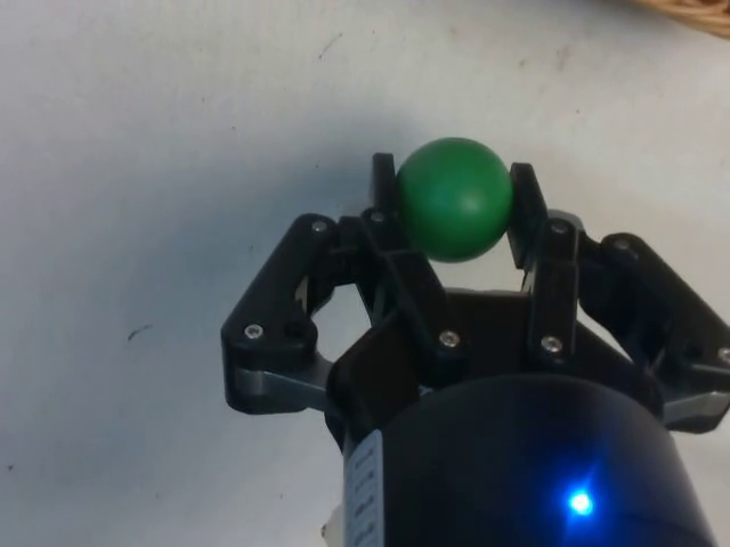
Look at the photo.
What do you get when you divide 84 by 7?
Twelve

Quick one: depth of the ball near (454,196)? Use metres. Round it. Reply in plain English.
That's 0.20 m.

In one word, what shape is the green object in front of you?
Sphere

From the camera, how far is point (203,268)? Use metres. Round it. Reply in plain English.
The camera is 0.34 m from point (203,268).

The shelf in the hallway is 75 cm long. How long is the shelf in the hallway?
The shelf in the hallway is 75 cm long.

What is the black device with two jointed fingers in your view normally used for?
Grasping and moving objects

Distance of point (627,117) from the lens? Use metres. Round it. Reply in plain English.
Close to 0.31 m.

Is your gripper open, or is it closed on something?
My gripper is closed on the green object.

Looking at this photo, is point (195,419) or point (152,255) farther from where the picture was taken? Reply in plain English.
The farther one is point (195,419).

